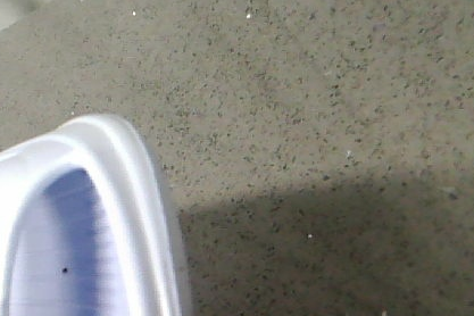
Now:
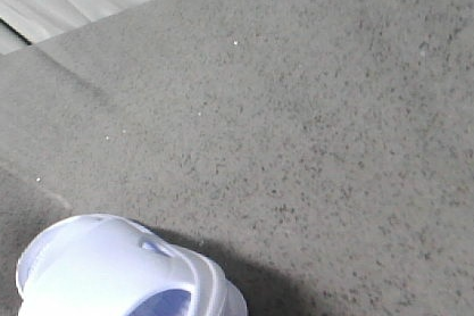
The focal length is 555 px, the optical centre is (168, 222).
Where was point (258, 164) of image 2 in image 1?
hidden
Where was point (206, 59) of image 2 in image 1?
[68, 66]
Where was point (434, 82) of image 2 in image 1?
[262, 35]
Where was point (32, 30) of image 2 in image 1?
out of view
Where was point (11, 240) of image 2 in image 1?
out of view
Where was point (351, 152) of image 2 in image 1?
[210, 107]
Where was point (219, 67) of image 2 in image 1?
[82, 70]
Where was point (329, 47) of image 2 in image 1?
[173, 29]
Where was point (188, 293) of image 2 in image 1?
moved
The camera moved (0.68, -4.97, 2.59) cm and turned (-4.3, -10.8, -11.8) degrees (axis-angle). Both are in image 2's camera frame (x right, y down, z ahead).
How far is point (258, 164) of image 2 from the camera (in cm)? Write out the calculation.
In image 1: hidden, so can't triangulate
Depth by eye ~ 38.6 cm
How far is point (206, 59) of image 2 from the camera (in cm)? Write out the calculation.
In image 1: (68, 66)
Lens distortion: small
With the camera's turn undone = (68, 66) rotated by (4.3, 10.8, 11.8) degrees = (210, 15)
Shift in y = 15 - 59 = -44 px
Pixels from centre = 15 - 222 = -207 px
Depth = (focal length * move down - pixels from centre * move ahead) / shift = (555 * (-4.97) - (-207) * 2.59) / (-44) = (-2758.35 - (-536.13)) / (-44) = -2222.22 / (-44) = 50.5 cm
